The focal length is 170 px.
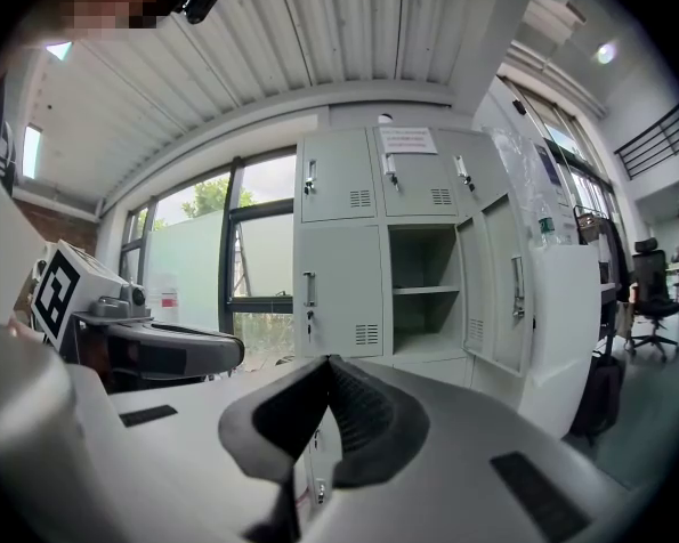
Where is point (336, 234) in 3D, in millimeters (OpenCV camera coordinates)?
(-11, -120, 549)

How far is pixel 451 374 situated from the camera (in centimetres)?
46.5

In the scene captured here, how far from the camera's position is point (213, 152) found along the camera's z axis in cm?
129.1

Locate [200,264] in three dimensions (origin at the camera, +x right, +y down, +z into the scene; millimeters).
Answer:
(-1374, -73, 1415)

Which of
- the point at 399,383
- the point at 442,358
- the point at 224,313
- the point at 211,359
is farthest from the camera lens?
the point at 224,313

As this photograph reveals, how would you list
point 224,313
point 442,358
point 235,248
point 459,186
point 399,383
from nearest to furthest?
point 399,383 → point 442,358 → point 459,186 → point 224,313 → point 235,248

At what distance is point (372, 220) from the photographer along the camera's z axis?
0.548 meters

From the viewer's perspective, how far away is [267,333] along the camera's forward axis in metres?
1.369

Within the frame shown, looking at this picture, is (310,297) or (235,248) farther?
(235,248)

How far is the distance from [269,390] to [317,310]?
0.465 m

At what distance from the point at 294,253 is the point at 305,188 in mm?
234

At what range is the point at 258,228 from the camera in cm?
142.6

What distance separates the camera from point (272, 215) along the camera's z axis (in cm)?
137.3

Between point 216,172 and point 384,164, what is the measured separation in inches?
76.40

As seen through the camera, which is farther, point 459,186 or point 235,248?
point 235,248

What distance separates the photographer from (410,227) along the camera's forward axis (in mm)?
550

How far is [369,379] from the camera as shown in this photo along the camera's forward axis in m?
0.077

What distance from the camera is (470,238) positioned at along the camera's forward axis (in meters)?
0.461

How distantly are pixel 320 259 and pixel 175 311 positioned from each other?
1237 mm

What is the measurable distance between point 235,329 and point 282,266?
0.750m

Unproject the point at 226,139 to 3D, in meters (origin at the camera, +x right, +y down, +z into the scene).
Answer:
(-1.048, -1.245, 1.194)

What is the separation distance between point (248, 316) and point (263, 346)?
0.968 ft

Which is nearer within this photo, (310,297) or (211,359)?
(211,359)
